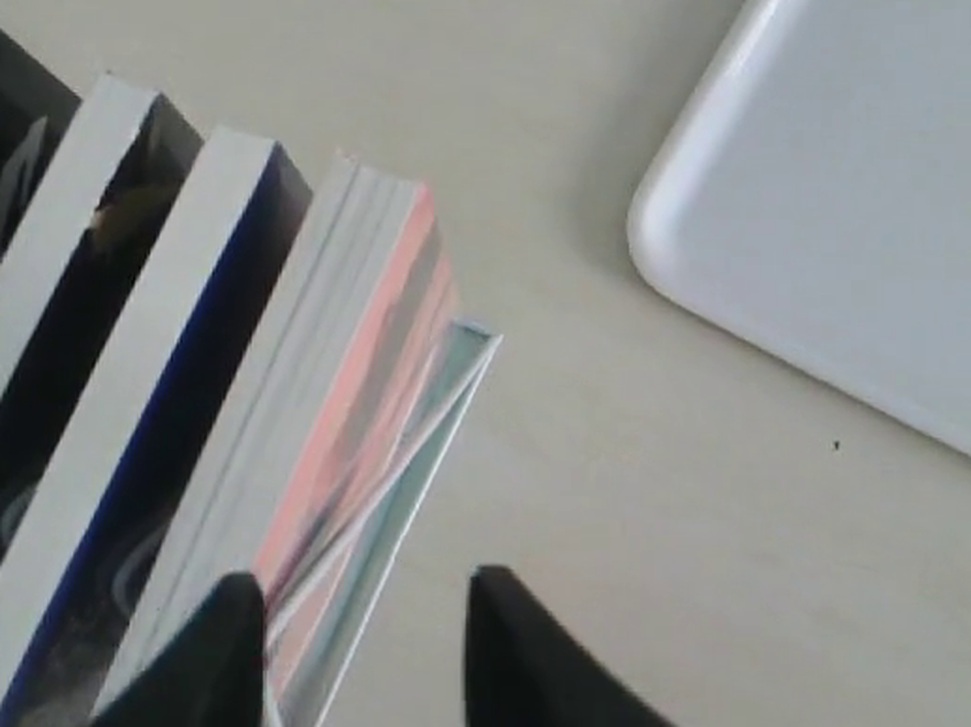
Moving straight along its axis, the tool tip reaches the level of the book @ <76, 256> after 66 mm.
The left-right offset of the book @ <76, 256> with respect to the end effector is 52 mm to the left.
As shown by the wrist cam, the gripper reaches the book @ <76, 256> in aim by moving up.
